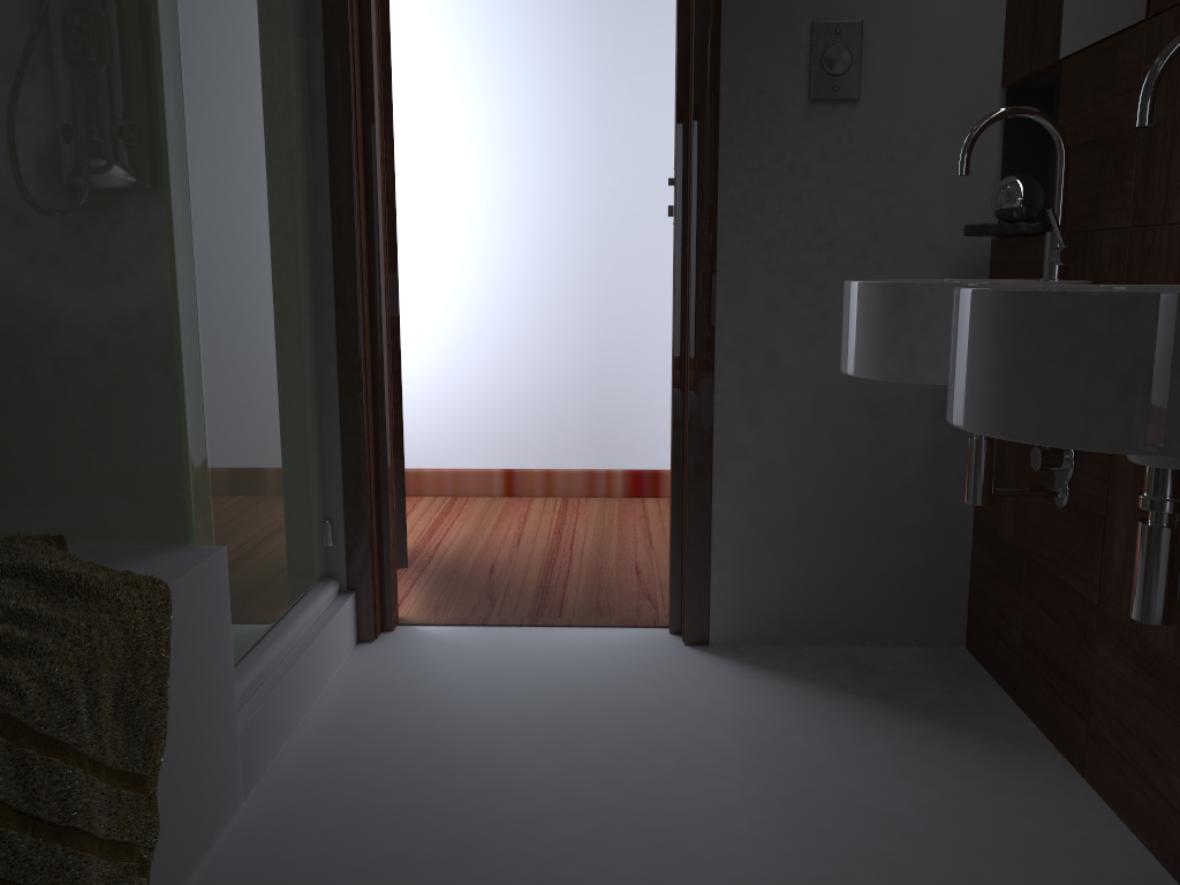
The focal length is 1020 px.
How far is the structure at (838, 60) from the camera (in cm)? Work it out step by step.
Edges: (837, 21), (834, 99)
Real span ≈ 16.9 cm
Apparent span = sqrt((837 - 834)^2 + (99 - 21)^2) = 78 px
Depth = focal length * real span / apparent span = 1020 * 16.9 / 78 = 221.0 cm
